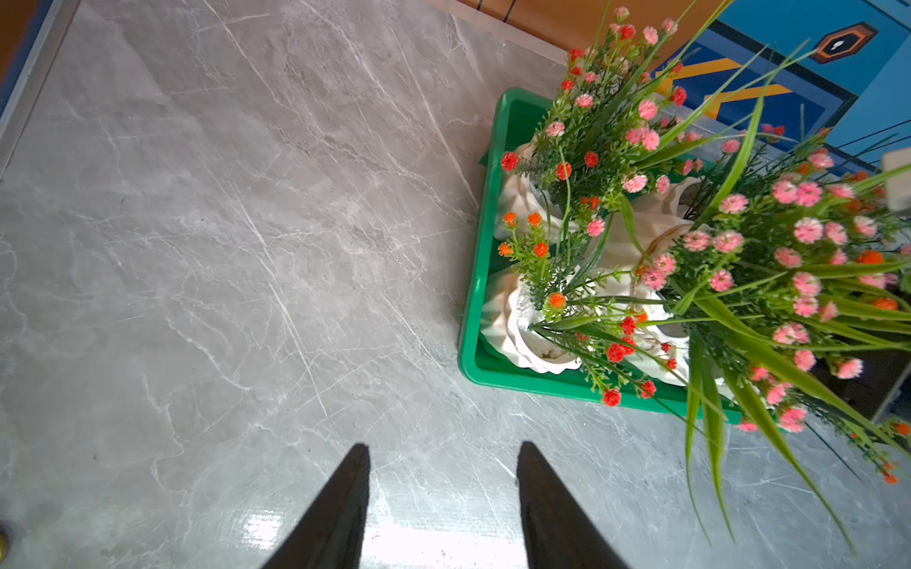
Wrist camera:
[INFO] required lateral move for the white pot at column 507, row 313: right
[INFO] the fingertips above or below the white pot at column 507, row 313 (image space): below
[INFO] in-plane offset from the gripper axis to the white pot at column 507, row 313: right by 1.9 inches, down by 1.8 inches
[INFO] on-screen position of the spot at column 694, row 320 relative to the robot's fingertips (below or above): above
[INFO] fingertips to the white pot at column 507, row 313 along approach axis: 5.8 inches
